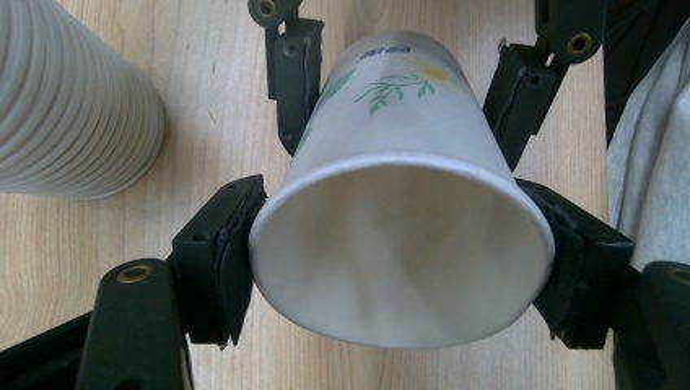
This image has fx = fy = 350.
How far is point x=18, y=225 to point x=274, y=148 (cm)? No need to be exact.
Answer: 13 centimeters
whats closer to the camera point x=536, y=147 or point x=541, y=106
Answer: point x=541, y=106
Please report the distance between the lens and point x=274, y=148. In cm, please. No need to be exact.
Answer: 17 centimeters
